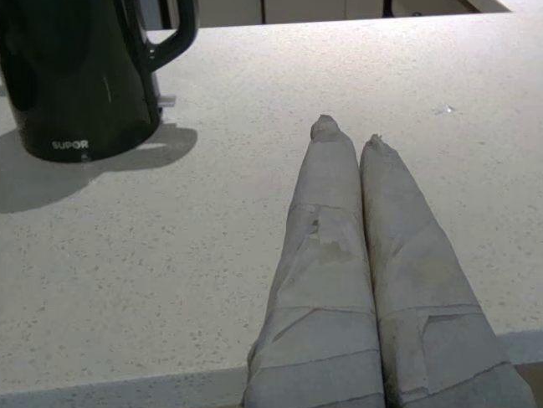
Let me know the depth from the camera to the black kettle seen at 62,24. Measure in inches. Approximately 18.4in.
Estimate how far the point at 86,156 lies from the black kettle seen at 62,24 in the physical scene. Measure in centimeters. Looks like 12.2cm.
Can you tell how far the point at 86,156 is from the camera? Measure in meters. It's roughly 0.529m from the lens.
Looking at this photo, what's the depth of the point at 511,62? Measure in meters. Roughly 0.664m from the viewpoint.
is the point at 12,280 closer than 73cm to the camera Yes
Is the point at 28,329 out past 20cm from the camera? Yes
